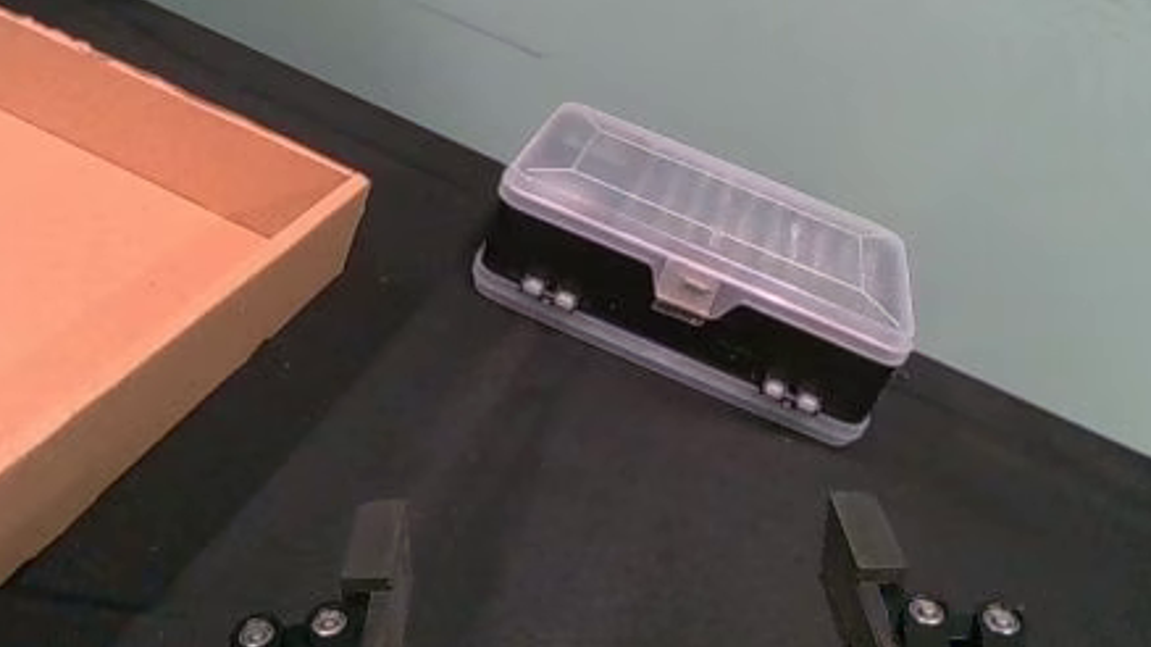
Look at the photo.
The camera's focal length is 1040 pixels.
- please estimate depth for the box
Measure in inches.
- ~9.0 inches
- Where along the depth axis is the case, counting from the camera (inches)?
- ~14.2 inches
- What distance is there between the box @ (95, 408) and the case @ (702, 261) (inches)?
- ~8.0 inches
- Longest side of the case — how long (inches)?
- ~6.0 inches
